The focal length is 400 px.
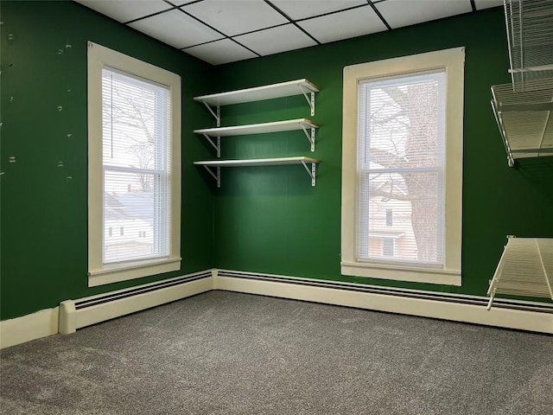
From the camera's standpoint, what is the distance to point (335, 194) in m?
4.18

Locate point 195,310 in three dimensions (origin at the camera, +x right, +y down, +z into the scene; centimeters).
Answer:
(-77, 99, 387)

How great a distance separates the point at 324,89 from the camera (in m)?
4.23

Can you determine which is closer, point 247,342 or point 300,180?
point 247,342

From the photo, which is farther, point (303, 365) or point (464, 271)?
point (464, 271)

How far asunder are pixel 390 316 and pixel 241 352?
62.8 inches

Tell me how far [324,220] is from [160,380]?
2.40m

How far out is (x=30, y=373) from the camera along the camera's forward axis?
242 centimetres

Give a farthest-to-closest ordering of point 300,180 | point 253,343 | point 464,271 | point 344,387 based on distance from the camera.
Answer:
point 300,180 → point 464,271 → point 253,343 → point 344,387

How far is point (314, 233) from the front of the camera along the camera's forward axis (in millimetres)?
4301

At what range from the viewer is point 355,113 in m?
4.05

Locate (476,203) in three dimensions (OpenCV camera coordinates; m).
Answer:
(1.74, -0.03, 3.52)

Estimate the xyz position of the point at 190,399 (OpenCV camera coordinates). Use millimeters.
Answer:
(-453, 1008, 2127)

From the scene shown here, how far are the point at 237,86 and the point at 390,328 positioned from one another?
315 centimetres

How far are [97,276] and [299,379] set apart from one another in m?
2.05

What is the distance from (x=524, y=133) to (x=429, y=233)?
5.42 feet

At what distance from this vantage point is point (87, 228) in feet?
11.2

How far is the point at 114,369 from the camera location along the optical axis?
249cm

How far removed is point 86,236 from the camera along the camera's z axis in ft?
11.2

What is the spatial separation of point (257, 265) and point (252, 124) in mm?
1585

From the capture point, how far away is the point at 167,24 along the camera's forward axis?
3.72 m

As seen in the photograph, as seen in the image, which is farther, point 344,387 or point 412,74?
point 412,74

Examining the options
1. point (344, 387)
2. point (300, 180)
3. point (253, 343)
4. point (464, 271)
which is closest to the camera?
point (344, 387)
